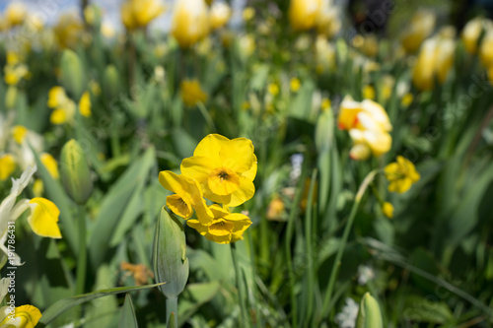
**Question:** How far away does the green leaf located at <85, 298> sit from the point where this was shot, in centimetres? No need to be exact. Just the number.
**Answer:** 34

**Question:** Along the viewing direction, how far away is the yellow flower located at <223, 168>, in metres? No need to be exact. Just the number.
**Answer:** 0.36

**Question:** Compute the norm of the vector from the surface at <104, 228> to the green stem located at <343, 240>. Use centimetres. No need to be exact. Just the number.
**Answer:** 21

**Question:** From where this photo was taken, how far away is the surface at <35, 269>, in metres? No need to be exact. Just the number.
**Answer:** 0.47

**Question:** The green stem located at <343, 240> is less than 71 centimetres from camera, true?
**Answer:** yes

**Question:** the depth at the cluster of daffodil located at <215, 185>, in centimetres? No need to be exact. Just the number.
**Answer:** 35

